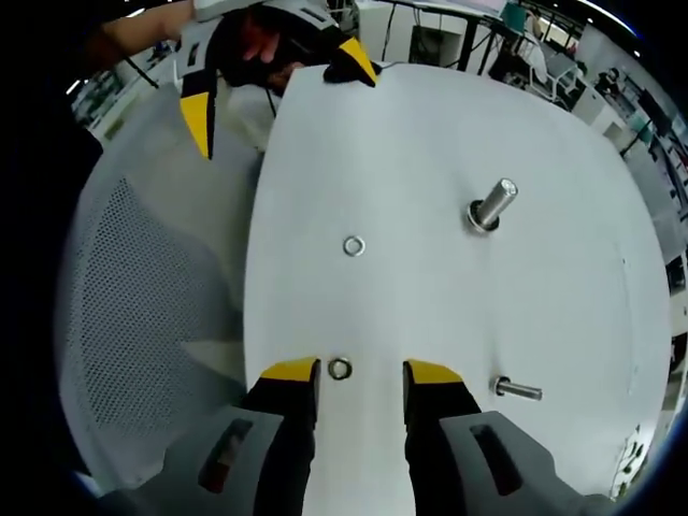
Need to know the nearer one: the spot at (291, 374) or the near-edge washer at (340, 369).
the spot at (291, 374)
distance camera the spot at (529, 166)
23.3 cm
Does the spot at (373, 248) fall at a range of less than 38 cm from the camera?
yep
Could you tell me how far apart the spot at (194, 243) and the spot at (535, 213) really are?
36.7 cm
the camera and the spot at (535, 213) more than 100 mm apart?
yep
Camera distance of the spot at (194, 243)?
16.6 cm
